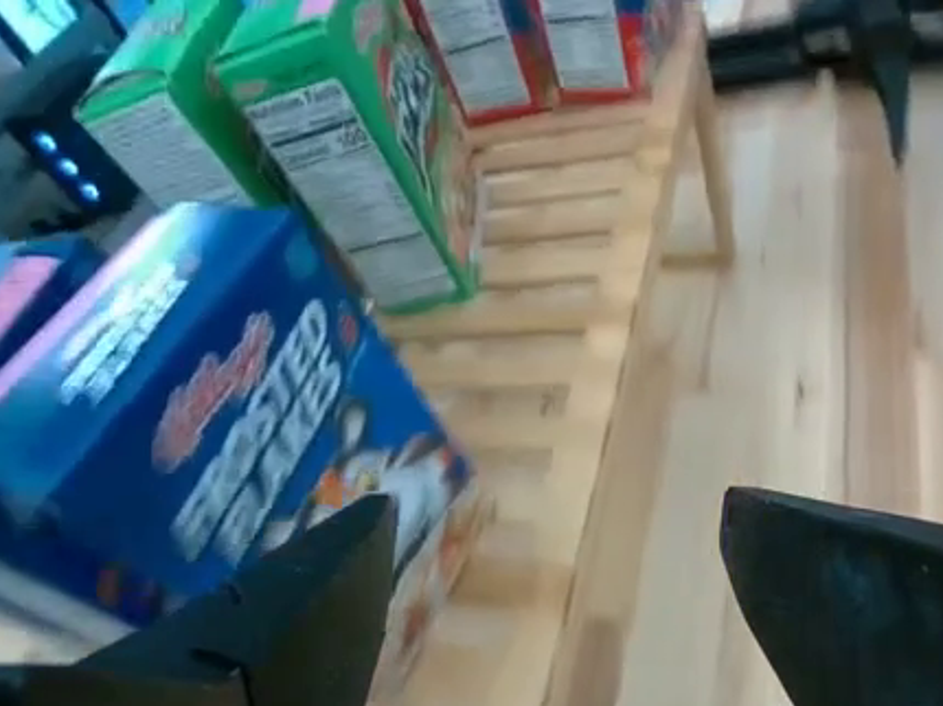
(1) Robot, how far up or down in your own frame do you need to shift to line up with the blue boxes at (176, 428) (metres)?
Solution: 0.005 up
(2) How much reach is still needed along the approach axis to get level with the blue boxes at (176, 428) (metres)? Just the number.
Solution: 0.027
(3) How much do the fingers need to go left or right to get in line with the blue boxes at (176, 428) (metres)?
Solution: 0.069 to the left
